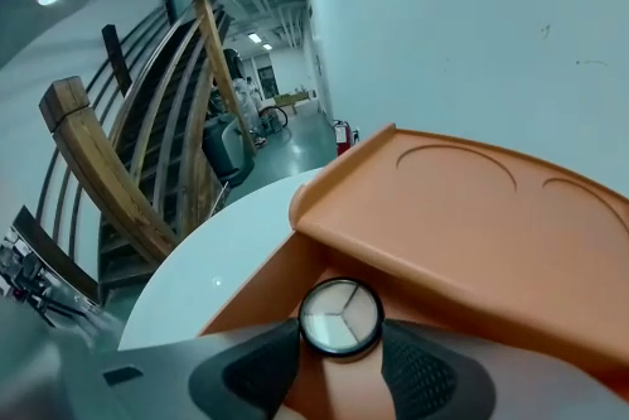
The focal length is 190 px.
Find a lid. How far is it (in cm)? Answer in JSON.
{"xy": [509, 235], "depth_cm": 7.9}
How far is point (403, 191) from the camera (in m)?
0.110
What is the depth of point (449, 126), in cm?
40.1
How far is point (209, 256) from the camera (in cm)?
19.0
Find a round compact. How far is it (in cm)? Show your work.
Position in the image: (342, 312)
Endpoints: (335, 358), (345, 279)
Apparent size = sqrt((345 - 335)**2 + (358 - 279)**2) = 80 px
Actual size ~ 3.7 cm
Depth = focal length * actual size / apparent size = 190 * 3.7 / 80 = 8.8 cm
